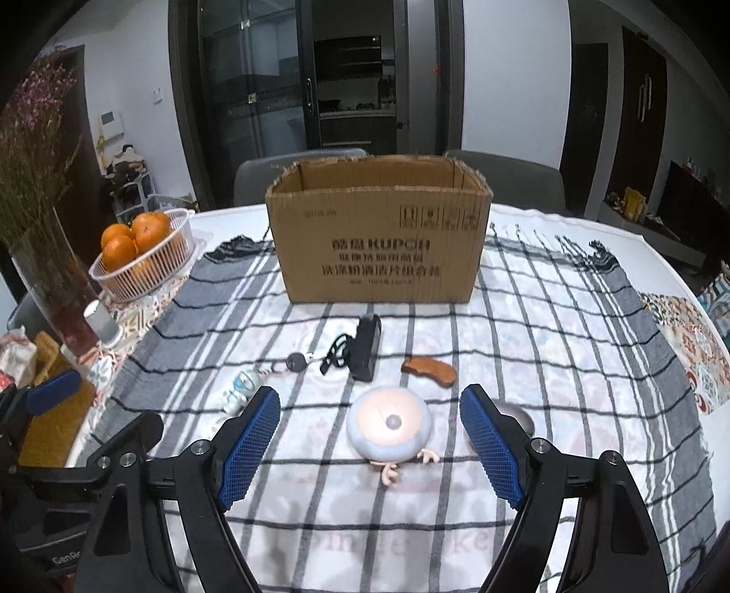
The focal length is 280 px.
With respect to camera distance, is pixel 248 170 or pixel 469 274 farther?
pixel 248 170

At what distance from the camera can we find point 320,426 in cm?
23.9

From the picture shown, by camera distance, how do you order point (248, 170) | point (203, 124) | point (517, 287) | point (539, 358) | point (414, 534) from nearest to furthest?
point (414, 534) < point (539, 358) < point (517, 287) < point (248, 170) < point (203, 124)

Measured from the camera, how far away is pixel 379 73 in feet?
8.107

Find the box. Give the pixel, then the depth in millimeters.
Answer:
(378,242), 286 millimeters

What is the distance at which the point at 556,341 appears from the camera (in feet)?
0.961

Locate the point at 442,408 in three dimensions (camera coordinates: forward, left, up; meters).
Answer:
(0.247, -0.069, -0.088)

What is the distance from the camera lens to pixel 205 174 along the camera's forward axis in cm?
141.0

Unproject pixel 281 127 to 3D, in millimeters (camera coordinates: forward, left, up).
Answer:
(1257, 484, 1032)

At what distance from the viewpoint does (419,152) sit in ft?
4.660

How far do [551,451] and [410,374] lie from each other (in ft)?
0.695

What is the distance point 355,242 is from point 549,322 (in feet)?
0.879

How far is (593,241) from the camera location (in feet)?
1.570

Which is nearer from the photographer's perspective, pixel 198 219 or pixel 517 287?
pixel 517 287

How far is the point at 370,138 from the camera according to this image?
282.1cm

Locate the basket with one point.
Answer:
(140, 268)

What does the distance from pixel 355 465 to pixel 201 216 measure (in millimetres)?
741

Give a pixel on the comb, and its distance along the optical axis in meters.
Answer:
(429, 372), 0.266 meters

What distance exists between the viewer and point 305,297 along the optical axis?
35.0cm

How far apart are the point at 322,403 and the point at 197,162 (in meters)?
1.757
